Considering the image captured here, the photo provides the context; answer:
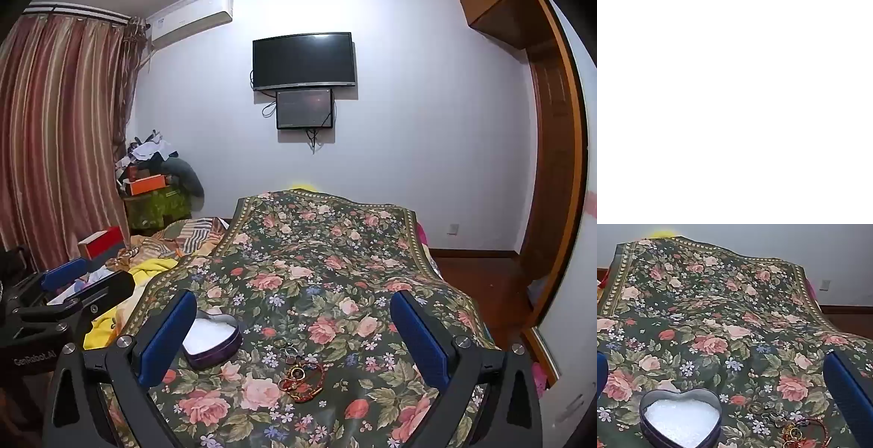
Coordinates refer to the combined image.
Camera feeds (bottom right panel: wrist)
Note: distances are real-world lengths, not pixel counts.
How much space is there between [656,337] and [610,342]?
83mm

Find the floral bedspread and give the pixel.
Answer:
[715, 311]

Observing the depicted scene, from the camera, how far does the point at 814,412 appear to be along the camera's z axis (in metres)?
0.35

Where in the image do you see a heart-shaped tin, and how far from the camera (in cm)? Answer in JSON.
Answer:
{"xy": [680, 424], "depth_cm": 28.7}

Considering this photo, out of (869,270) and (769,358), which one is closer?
(769,358)

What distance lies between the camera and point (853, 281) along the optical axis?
2021 millimetres

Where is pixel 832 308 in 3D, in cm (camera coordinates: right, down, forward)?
(84.6, -20.9, 210.7)

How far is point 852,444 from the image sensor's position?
288mm

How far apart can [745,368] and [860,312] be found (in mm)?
2157

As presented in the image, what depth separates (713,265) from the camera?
3.022 feet

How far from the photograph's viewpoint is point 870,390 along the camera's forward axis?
0.270 feet

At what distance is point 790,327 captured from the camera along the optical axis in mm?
731

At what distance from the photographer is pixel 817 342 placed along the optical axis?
508 millimetres

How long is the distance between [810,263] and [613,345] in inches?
68.30

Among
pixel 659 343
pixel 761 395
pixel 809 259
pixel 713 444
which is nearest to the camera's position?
pixel 713 444

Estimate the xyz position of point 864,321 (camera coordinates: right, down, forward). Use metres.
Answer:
(1.158, -0.076, 2.091)

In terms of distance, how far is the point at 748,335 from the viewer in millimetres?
482

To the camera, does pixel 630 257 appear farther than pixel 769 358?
Yes

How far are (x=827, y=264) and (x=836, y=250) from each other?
0.14 meters
